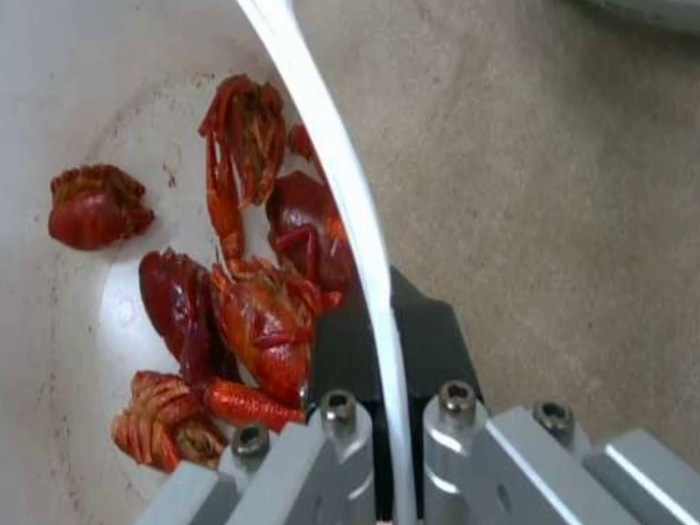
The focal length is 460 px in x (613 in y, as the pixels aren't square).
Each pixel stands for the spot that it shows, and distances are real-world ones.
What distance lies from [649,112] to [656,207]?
10.1cm

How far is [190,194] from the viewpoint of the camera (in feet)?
0.655

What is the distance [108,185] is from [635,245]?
0.673 meters

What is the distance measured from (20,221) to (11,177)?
0.049ft

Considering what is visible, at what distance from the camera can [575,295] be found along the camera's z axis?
26.88 inches

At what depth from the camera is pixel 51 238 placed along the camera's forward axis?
0.202 m

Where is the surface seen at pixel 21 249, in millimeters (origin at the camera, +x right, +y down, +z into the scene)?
(-146, -4, 198)

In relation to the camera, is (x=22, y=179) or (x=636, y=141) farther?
(x=636, y=141)

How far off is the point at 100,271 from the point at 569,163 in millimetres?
673

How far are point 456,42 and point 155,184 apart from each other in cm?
71.0

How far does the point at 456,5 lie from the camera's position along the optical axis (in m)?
0.803

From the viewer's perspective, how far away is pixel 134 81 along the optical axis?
0.616 feet

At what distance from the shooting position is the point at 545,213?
709 millimetres

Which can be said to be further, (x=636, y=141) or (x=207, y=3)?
(x=636, y=141)

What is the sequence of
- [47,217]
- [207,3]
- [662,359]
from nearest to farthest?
[207,3], [47,217], [662,359]

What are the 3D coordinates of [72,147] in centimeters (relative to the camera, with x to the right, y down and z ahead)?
(-12.3, -3.8, 19.7)

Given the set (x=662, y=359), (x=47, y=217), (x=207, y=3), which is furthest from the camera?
(x=662, y=359)

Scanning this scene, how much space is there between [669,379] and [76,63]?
0.711 meters

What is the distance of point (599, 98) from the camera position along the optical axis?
0.678 meters

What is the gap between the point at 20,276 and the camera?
199 millimetres

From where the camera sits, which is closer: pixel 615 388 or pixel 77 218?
pixel 77 218

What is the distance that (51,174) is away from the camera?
0.198 meters

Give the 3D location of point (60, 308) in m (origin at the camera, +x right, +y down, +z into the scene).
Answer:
(-0.133, 0.016, 0.205)
